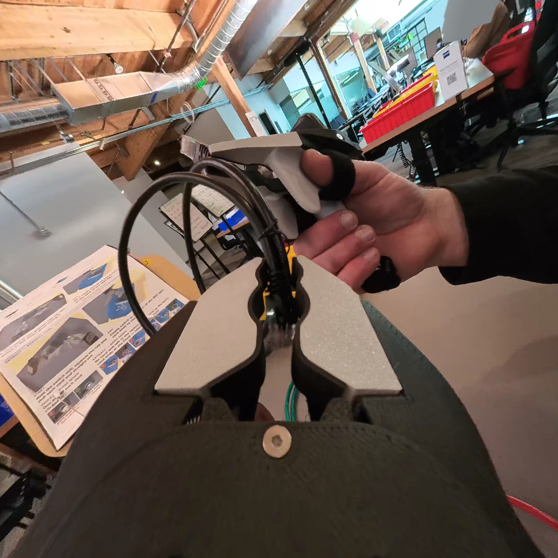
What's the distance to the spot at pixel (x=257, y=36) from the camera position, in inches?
About 140.5 inches.
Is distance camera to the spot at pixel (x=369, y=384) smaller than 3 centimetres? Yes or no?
No.
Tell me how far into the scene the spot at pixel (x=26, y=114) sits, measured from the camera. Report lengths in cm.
About 234.0 centimetres.
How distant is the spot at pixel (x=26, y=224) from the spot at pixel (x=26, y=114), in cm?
About 172.2 centimetres.
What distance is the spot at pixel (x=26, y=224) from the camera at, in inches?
About 132.0 inches.
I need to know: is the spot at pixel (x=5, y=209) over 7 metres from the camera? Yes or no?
No.
